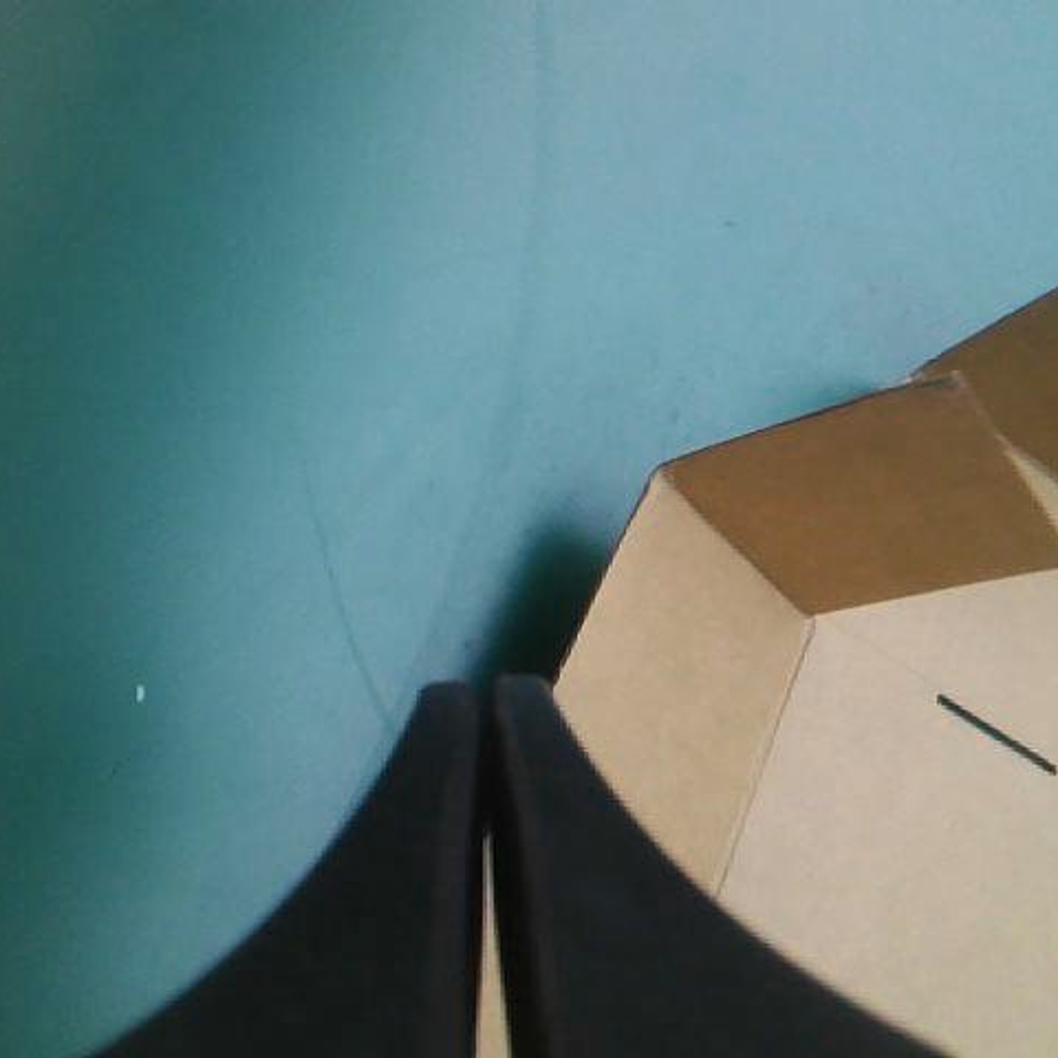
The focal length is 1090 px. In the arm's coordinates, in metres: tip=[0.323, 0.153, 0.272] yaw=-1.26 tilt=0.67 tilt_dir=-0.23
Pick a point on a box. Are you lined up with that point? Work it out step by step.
Box: pixel (836, 497)
Spot straight below the gripper: (207, 728)
Error right in the picture ≈ 0.170 m
Error up in the picture ≈ 0.061 m
Picture right, in the arm's axes = (cos(yaw), sin(yaw)) = (cos(-1.26), sin(-1.26)) = (0.306, -0.952)
Picture up, in the arm's axes = (-sin(yaw), cos(yaw)) = (0.952, 0.306)
Move = error right · picture right + error up · picture up = 0.170 · (0.306, -0.952) + 0.061 · (0.952, 0.306) = (0.110, -0.143) m
New position = tip + move = (0.323, 0.153) + (0.110, -0.143) = (0.433, 0.010) m
Distance to move = √(0.110² + (-0.143)²) = 0.180 m
Lined up (within 0.02 m)? 0.180 ≥ 0.02, so no
